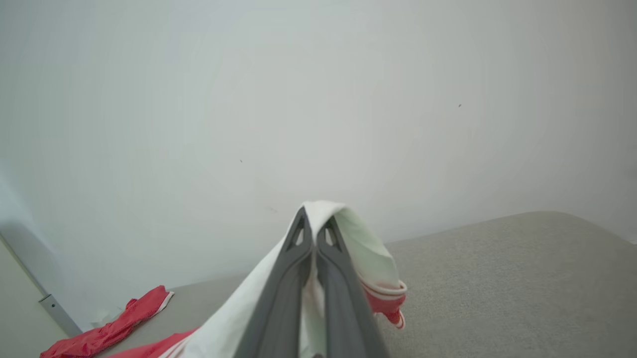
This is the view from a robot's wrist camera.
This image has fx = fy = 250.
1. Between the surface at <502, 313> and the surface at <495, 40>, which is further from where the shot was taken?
The surface at <495, 40>.
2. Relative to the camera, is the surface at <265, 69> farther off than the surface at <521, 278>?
Yes
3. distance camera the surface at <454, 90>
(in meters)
About 0.533m.
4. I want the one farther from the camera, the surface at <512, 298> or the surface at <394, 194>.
The surface at <394, 194> is further.
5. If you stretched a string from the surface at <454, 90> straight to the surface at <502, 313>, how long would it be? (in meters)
It's about 0.446m.
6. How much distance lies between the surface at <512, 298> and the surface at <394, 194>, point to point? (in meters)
roughly 0.369m
